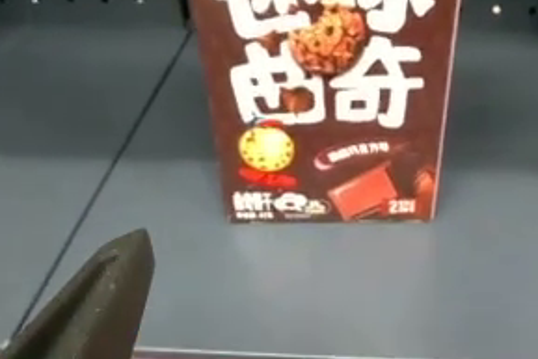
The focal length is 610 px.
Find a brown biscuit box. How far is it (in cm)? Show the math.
Location: (322, 10)
Edge pixels: (207, 79), (447, 79)
Size in the image = 447 - 207 = 240 px
Real size ≈ 8.7 cm
Distance from the camera = focal length · real size / size in the image = 610 · 8.7 / 240 = 22.1 cm
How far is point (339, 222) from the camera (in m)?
0.265
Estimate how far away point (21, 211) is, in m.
0.275
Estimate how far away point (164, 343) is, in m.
0.220
